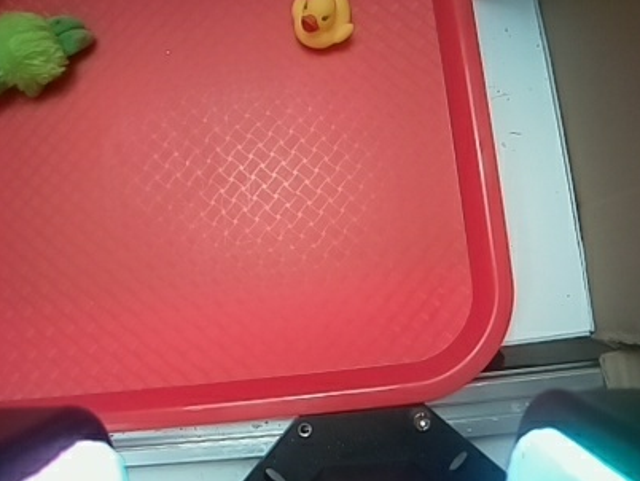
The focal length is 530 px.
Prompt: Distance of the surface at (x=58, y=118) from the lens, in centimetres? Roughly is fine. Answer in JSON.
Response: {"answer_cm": 30}

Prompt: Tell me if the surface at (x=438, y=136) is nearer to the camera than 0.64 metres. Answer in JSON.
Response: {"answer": true}

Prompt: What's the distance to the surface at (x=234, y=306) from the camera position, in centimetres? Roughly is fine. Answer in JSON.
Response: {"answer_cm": 29}

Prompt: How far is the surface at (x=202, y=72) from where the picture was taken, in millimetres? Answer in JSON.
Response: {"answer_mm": 304}

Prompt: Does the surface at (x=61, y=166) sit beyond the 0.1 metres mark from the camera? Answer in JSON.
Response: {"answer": true}

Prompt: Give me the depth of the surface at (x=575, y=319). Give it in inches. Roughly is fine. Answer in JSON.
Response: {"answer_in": 12}

